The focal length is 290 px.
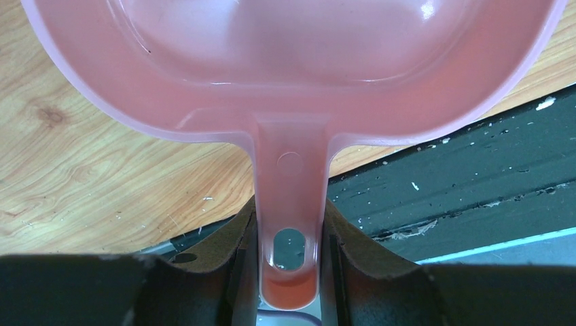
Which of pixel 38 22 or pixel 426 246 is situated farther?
pixel 426 246

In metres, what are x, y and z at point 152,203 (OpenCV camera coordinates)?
(-0.097, 0.026, 0.202)

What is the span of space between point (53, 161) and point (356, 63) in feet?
0.601

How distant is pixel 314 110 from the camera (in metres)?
0.111

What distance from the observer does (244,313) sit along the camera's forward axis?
0.320ft

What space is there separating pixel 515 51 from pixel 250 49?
8.8 cm

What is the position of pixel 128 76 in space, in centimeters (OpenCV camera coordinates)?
(-5.9, -3.2, 10.5)

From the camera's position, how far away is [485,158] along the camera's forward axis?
0.506 feet

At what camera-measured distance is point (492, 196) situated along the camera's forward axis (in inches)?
6.85

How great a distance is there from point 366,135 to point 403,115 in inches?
0.68

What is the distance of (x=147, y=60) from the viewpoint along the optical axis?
115 mm

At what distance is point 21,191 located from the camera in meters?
0.199

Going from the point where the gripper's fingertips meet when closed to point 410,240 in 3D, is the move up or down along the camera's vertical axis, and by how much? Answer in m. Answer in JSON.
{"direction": "down", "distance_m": 0.036}

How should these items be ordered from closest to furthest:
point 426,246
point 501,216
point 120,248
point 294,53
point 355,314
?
1. point 355,314
2. point 294,53
3. point 501,216
4. point 426,246
5. point 120,248

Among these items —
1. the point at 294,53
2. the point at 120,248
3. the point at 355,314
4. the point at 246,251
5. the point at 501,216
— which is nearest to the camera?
the point at 355,314

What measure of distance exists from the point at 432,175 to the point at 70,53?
0.558 feet

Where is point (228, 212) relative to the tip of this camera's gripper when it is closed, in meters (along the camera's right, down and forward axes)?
(-0.044, 0.016, 0.057)

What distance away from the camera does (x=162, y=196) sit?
196mm

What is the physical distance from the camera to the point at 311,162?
0.347ft

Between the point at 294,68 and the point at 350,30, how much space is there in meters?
0.026

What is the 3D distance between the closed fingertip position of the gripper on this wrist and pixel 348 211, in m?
0.061

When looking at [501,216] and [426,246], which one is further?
[426,246]

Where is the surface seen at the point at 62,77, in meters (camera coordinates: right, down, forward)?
(-0.105, -0.040, 0.132)

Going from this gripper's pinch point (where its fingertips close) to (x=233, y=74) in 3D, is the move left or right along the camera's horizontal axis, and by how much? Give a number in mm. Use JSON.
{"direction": "left", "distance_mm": 23}

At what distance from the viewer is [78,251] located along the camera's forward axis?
263mm

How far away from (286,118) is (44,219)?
0.233 metres
